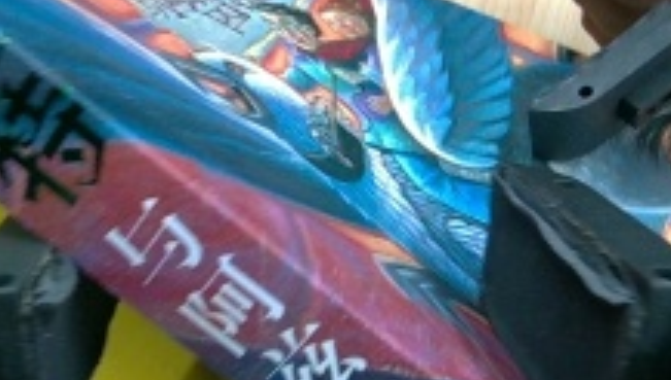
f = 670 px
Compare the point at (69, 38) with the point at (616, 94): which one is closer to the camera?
The point at (69, 38) is closer.

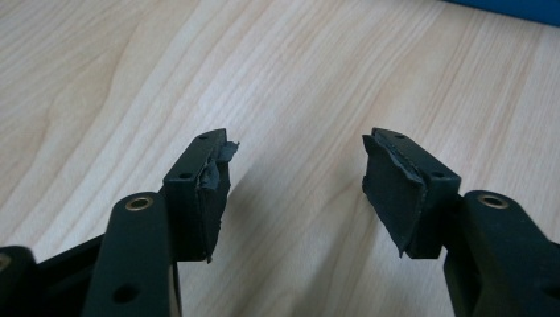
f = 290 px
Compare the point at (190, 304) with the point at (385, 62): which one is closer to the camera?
The point at (190, 304) is closer.

